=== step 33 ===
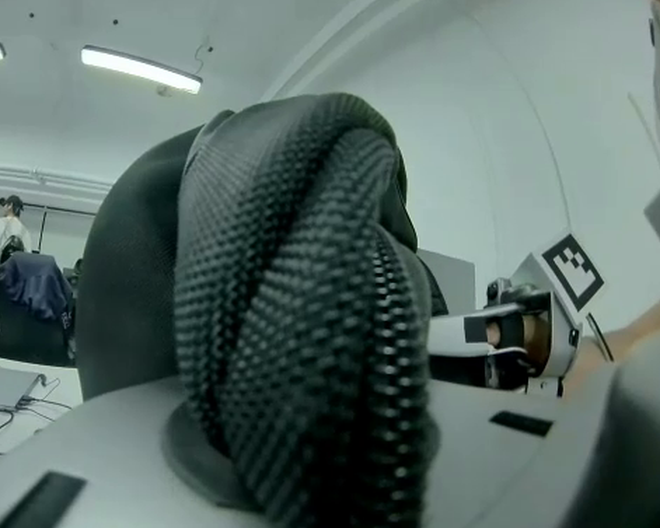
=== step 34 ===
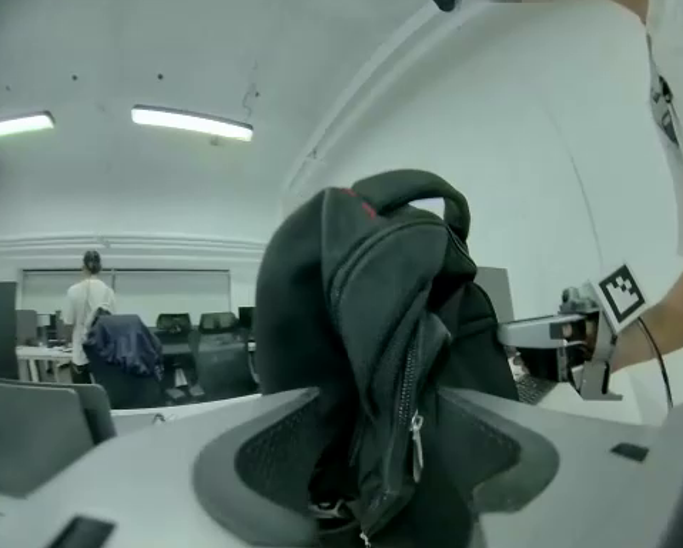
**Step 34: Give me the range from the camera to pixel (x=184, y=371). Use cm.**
171 centimetres

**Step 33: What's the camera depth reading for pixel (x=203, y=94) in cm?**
173 centimetres

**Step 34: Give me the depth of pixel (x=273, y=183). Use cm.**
309 centimetres

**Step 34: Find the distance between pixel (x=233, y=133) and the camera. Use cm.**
177 centimetres

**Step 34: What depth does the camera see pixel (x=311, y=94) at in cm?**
198 centimetres

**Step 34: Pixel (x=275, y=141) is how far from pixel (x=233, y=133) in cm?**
83 centimetres

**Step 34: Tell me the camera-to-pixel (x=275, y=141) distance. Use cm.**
249 centimetres

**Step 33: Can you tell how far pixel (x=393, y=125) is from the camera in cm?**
123 centimetres

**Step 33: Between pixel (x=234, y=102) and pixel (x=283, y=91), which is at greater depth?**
pixel (x=234, y=102)

